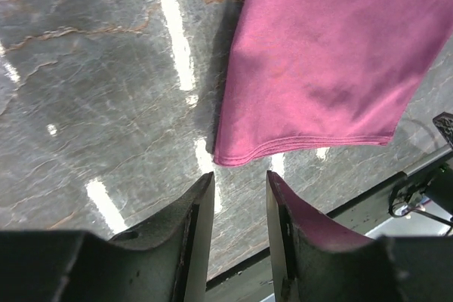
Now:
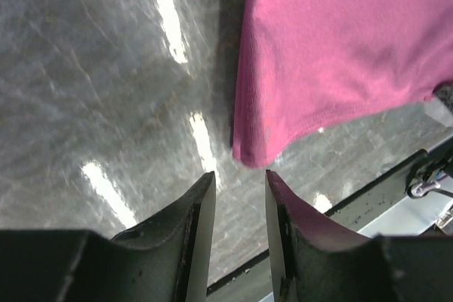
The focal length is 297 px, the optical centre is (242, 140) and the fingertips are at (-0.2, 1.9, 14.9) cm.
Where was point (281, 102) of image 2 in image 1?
[255, 120]
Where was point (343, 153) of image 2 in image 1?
[323, 169]
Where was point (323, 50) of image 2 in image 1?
[289, 86]
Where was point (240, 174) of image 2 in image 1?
[234, 179]
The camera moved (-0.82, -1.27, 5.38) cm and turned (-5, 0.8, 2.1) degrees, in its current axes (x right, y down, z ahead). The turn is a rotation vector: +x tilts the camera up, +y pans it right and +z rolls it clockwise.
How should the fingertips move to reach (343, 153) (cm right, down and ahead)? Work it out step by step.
In image 1: (323, 169)
Lens distortion: small
Corrected for the turn = (323, 169) rotated by (5, -0.8, -2.1) degrees = (319, 140)
Disparity in x = 319 - 343 = -24 px
Pixels from centre = 319 - 242 = 77 px
Depth = (focal length * move right - pixels from centre * move ahead) / disparity = (297 * (-0.82) - 77 * 5.38) / (-24) = (-243.54 - 414.26) / (-24) = -657.8 / (-24) = 27.4 cm
Right of the camera = (x - centre x) * depth / focal length = (343 - 242) * 27.4 / 297 = 9.3 cm
Down from the camera = (y - centre y) * depth / focal length = (153 - 140) * 27.4 / 297 = 1.2 cm
Offset = (right, down, depth) - fingertips = (9.3, 1.2, 27.4) - (-0.2, 1.9, 14.9) = (9.5, -0.7, 12.5) cm
Is that point where the fingertips would close? no
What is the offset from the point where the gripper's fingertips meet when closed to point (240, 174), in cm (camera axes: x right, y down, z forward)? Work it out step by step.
In image 1: (234, 179)
Lens distortion: small
Corrected for the turn = (234, 179) rotated by (5, -0.8, -2.1) degrees = (231, 153)
Disparity in y = 153 - 174 = -21 px
Pixels from centre = 153 - 140 = 13 px
Depth = (focal length * move down - pixels from centre * move ahead) / disparity = (297 * (-1.27) - 13 * 5.38) / (-21) = (-377.19 - 69.94) / (-21) = -447.13 / (-21) = 21.3 cm
Right of the camera = (x - centre x) * depth / focal length = (240 - 242) * 21.3 / 297 = -0.1 cm
Down from the camera = (y - centre y) * depth / focal length = (174 - 140) * 21.3 / 297 = 2.4 cm
Offset = (right, down, depth) - fingertips = (-0.1, 2.4, 21.3) - (-0.2, 1.9, 14.9) = (0.1, 0.5, 6.4) cm
Is that point where the fingertips would close? no
